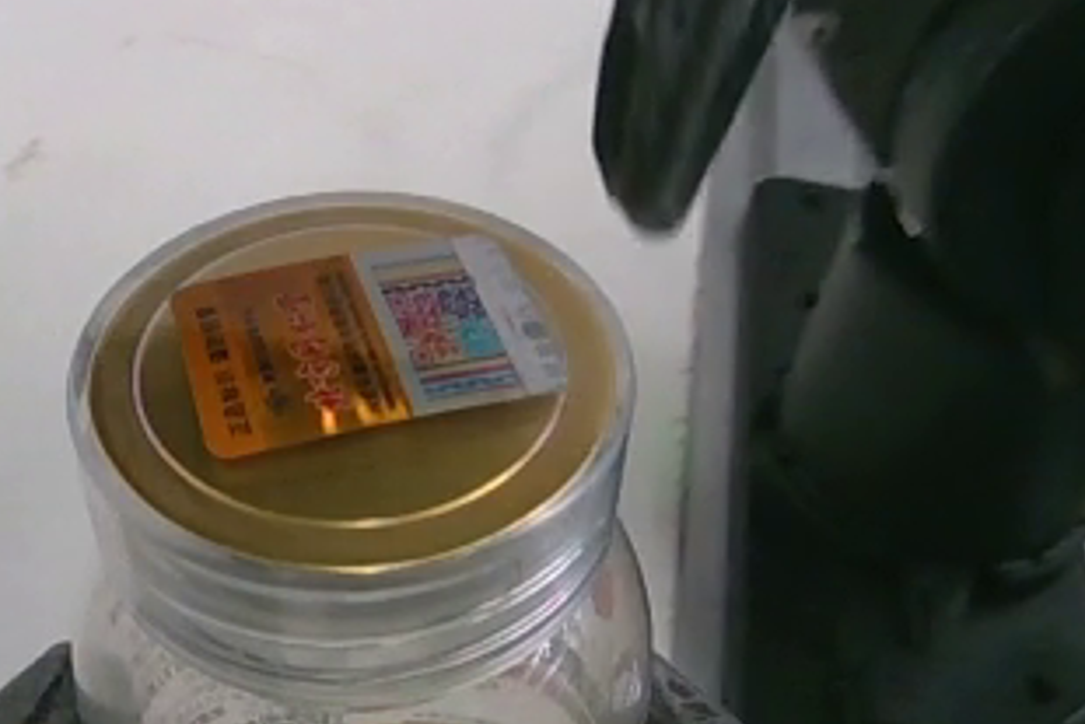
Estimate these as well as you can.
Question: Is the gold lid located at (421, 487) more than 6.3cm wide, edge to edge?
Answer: no

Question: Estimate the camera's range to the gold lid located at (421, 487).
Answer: 3.7in

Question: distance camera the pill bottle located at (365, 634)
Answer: 3.8in

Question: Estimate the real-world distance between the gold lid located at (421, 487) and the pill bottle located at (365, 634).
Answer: 0.5in

